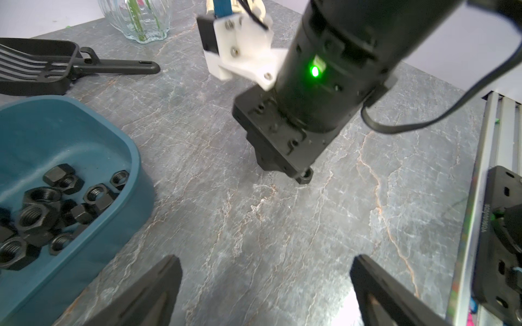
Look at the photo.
**Tool tip moves 6.4 cm along its heading. Still short of the shallow teal-blue plastic storage box at pixel (53,131) afterwards? Yes or no?**
yes

**Tool tip moves 7.1 cm along its heading. Still short of the black nut at pixel (118,179) afterwards? Yes or no?**
yes

**Up or down from the gripper's aim in the wrist cam: how far to the shallow teal-blue plastic storage box at pixel (53,131), in cm?**
2.4 cm up

**Which way to the black nut at pixel (118,179) from the tool tip, left or right?**
left

**Where's the shallow teal-blue plastic storage box at pixel (53,131) relative to the claw, left or right?**
left

